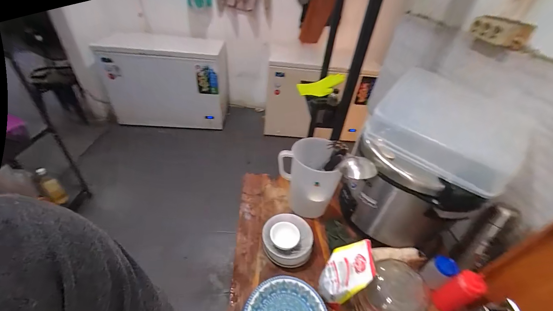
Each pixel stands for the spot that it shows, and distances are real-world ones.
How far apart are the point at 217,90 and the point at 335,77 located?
1235 mm

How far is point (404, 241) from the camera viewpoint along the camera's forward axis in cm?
82.7

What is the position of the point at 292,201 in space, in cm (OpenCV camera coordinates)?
(6.4, 18.7, 96.1)

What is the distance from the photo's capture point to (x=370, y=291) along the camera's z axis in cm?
67.1

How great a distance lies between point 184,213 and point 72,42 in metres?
1.605

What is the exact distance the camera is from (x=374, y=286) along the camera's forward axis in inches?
26.27

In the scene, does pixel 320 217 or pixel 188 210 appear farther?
pixel 188 210

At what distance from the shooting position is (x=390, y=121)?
0.720 m

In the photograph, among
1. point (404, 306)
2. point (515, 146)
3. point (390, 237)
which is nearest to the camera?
point (404, 306)

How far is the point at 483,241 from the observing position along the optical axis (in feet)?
2.211

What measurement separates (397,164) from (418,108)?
0.609 feet

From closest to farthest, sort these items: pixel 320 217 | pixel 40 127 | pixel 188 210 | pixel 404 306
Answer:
pixel 404 306, pixel 320 217, pixel 40 127, pixel 188 210

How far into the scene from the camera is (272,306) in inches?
26.35

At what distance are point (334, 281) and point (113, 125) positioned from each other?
2468 millimetres

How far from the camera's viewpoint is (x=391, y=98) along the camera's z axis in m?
0.691

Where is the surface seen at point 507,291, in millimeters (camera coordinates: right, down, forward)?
(563, 332, 571)

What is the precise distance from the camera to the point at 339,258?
700mm

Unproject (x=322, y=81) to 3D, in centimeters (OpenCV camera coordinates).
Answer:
(26.4, -42.3, 134.6)

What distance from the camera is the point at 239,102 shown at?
2801 millimetres

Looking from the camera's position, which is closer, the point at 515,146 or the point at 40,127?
the point at 515,146

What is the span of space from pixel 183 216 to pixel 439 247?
6.381 feet

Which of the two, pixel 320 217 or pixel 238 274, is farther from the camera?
pixel 320 217

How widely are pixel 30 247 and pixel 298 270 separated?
28.44 inches
